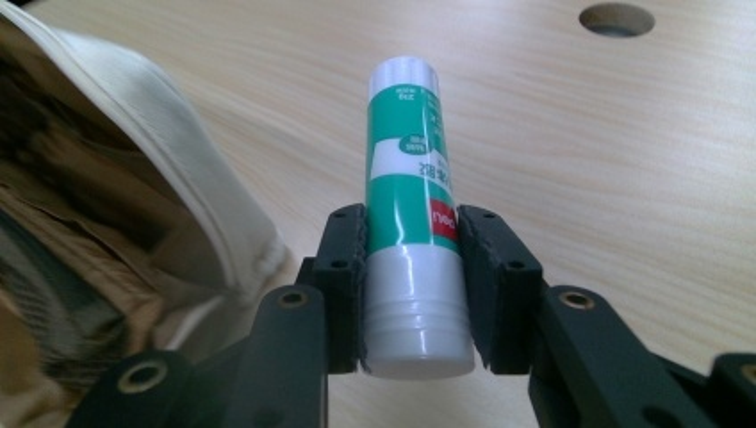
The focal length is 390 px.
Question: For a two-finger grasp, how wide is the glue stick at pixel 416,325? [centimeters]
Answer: About 2.3 cm.

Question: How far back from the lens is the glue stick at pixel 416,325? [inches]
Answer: About 3.2 in.

